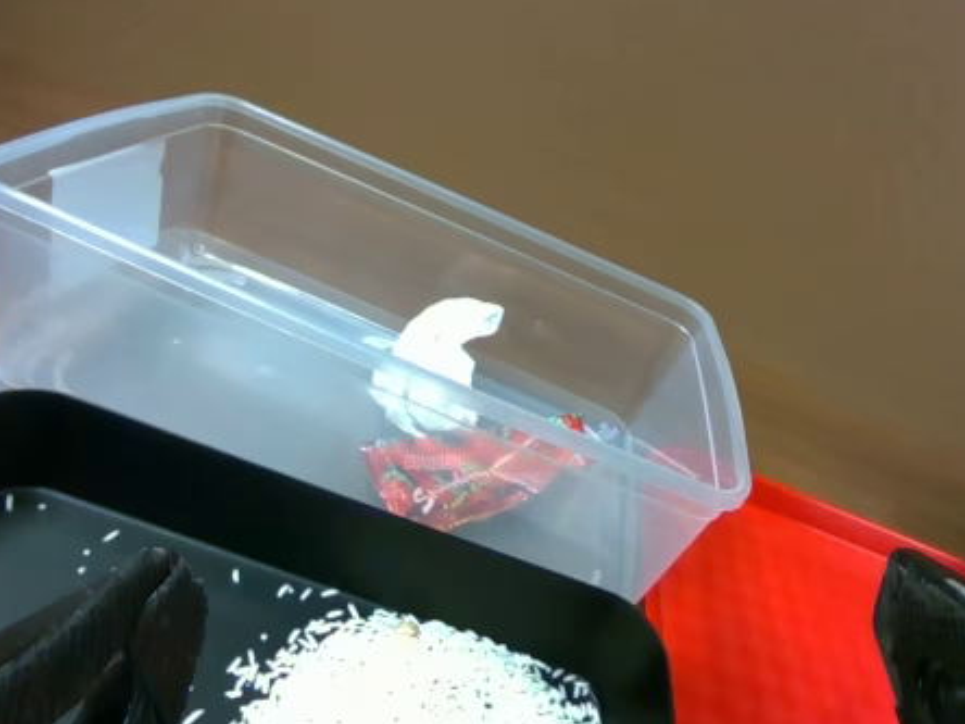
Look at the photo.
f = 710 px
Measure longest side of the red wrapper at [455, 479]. 7.5 cm
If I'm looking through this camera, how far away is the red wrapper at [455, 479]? 27.6 cm
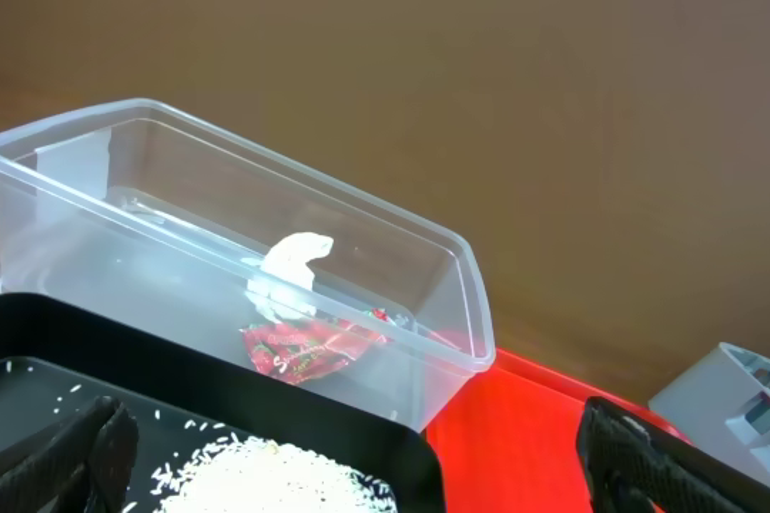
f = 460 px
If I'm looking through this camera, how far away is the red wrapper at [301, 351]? 27.6 cm
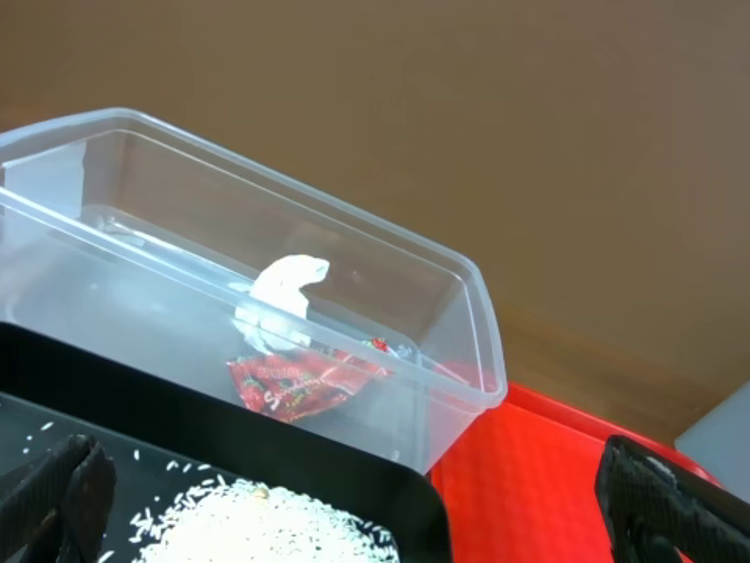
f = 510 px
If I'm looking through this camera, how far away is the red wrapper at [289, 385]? 27.6 cm
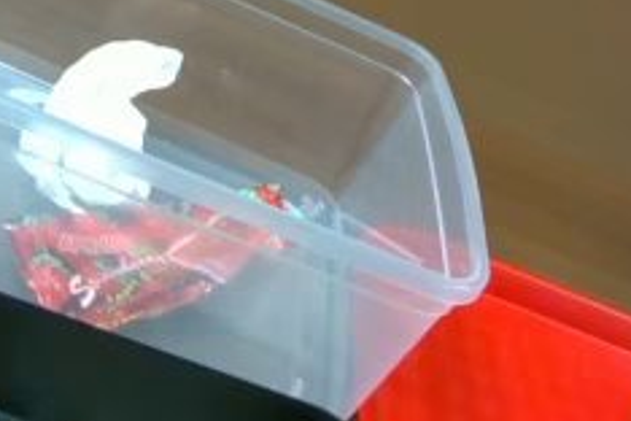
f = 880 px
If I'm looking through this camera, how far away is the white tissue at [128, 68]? 38.0 cm
